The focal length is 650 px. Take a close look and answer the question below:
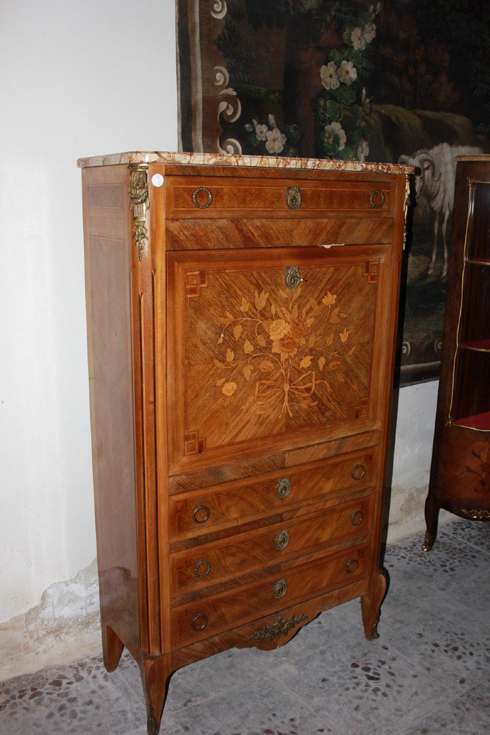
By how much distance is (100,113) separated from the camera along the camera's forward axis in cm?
207

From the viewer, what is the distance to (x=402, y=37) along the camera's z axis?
9.06 ft

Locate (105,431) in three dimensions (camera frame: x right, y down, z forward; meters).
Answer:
(-0.44, 0.20, 2.02)

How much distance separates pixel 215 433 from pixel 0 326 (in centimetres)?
79

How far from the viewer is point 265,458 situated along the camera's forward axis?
1.97 metres

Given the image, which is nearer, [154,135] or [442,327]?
[154,135]

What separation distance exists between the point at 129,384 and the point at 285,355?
0.48 m

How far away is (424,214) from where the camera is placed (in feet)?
9.96

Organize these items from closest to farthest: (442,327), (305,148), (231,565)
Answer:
(231,565)
(305,148)
(442,327)

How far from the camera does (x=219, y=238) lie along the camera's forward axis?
5.62 ft

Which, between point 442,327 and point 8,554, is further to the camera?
point 442,327

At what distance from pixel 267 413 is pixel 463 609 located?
1437 mm

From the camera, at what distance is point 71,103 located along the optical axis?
202cm

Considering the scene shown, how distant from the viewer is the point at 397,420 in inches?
126

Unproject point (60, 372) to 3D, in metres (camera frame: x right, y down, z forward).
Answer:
(-0.63, 0.02, 2.19)

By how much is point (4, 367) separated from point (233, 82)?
4.14 feet

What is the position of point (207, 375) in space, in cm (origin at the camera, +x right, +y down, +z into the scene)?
(-10, 2, 180)

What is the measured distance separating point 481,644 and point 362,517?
0.77m

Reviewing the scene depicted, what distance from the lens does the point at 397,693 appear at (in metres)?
2.25

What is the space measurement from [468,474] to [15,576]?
78.3 inches

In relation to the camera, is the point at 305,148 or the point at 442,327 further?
the point at 442,327

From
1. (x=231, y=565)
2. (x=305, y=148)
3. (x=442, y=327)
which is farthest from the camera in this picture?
(x=442, y=327)

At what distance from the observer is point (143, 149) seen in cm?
217
